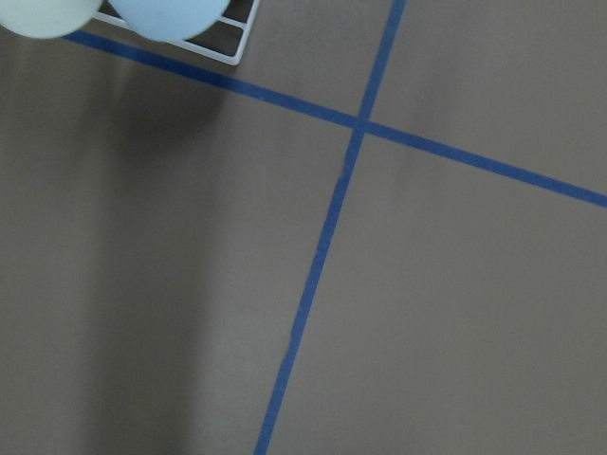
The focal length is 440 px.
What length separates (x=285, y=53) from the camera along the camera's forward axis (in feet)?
1.124

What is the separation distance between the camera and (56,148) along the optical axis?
0.336 metres

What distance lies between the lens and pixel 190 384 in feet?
1.173

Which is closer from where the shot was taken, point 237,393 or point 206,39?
point 206,39

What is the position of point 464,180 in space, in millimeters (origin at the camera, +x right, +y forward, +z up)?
(131, 361, 38)

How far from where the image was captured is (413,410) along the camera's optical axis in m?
0.374

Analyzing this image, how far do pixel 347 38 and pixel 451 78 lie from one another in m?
0.090

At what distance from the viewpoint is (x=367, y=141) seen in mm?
353

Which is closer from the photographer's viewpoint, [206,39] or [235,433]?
[206,39]

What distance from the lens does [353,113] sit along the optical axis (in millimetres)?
350

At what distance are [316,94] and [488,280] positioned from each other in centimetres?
21.0

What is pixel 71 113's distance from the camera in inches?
13.20

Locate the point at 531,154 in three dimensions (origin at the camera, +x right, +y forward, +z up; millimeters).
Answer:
(188, 364, 60)

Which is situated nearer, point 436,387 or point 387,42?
point 387,42

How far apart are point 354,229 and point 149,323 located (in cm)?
18.2

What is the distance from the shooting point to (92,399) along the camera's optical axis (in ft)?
1.156

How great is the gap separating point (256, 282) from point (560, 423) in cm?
29.5

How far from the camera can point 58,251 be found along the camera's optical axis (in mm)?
342

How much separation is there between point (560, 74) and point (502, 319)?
0.210 meters

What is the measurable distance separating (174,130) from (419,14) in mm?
215

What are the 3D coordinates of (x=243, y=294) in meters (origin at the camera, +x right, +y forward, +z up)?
(-0.050, 0.355, -0.055)
